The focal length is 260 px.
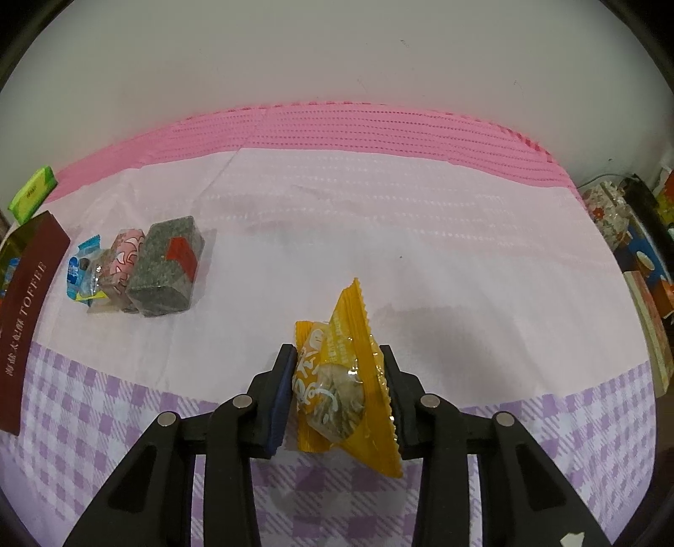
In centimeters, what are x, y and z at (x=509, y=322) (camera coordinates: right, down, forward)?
(11.0, 2.3, 13.6)

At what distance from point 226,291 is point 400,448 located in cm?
12.6

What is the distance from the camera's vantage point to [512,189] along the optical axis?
228 mm

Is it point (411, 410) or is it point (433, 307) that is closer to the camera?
point (411, 410)

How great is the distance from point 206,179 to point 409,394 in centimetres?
23.9

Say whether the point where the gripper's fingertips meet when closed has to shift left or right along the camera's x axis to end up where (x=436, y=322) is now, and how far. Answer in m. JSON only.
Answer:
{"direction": "right", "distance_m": 0.055}

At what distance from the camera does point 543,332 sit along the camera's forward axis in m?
0.133

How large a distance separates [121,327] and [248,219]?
0.394ft

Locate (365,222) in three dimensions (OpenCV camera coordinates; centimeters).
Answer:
(2.1, -4.5, 17.8)

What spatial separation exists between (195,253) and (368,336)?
0.131m

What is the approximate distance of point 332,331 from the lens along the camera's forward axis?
0.288ft

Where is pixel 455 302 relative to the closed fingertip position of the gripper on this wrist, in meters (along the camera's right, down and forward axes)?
(0.071, -0.026, 0.014)

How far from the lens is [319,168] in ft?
0.709

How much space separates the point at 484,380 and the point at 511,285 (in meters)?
0.076

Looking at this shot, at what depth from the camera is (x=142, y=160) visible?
0.810 feet

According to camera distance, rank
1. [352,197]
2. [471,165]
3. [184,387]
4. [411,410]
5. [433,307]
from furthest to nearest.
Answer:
[471,165]
[352,197]
[433,307]
[184,387]
[411,410]

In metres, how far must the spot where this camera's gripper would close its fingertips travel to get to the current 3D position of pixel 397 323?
0.037

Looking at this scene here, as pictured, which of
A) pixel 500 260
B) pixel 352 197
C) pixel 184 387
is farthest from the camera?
pixel 352 197

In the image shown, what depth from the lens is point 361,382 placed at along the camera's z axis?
0.075m

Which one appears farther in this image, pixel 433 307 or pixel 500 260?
pixel 500 260

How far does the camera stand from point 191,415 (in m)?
0.103

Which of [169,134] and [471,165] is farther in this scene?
[169,134]

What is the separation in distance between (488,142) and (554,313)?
0.262 metres

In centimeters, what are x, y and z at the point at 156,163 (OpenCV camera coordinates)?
(-22.1, -15.1, 23.7)

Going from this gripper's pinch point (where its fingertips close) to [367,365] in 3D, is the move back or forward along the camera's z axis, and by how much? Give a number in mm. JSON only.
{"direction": "back", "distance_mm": 53}

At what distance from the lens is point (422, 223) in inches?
7.13

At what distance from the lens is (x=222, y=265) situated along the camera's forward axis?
0.155 metres
